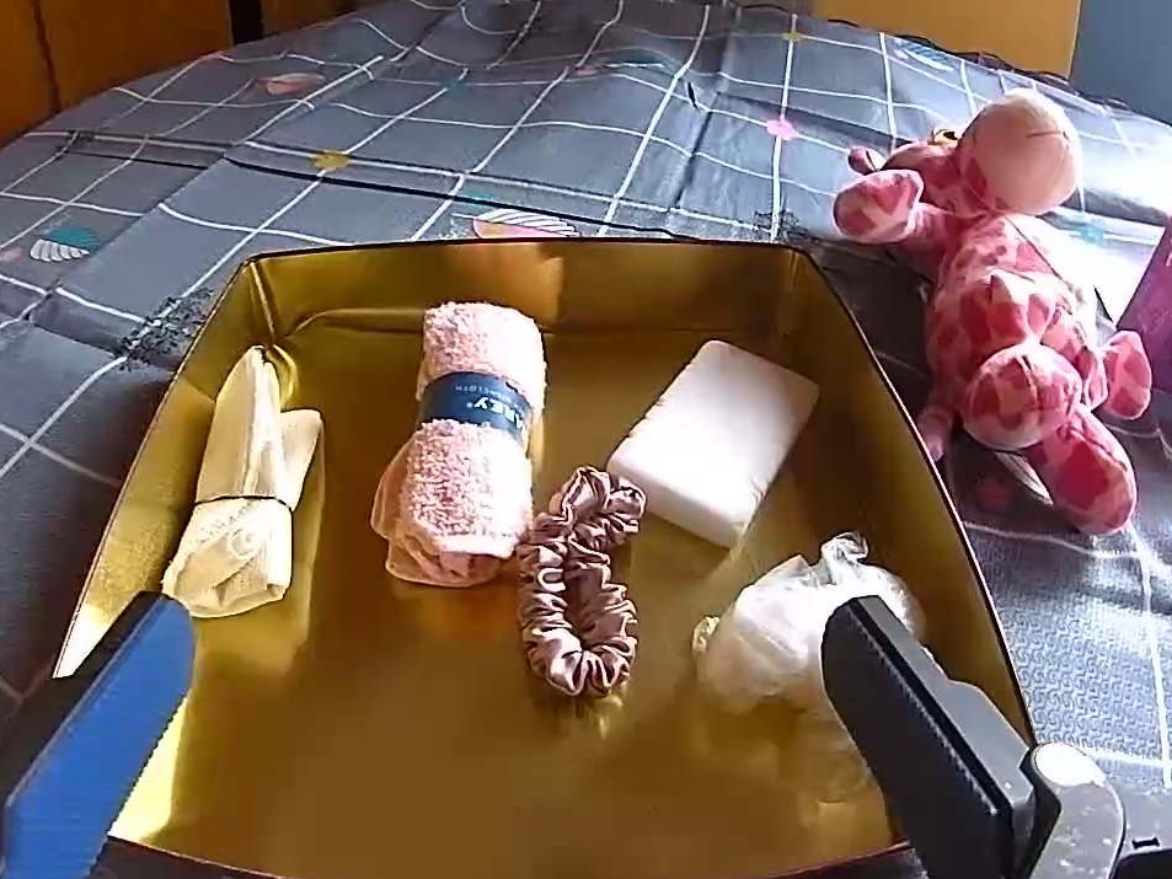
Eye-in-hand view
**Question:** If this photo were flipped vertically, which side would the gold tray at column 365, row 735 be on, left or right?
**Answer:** Left.

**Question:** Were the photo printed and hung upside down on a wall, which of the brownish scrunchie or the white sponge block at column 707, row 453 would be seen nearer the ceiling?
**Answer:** The brownish scrunchie.

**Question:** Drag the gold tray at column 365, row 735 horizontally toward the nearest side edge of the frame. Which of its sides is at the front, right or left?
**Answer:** Left.

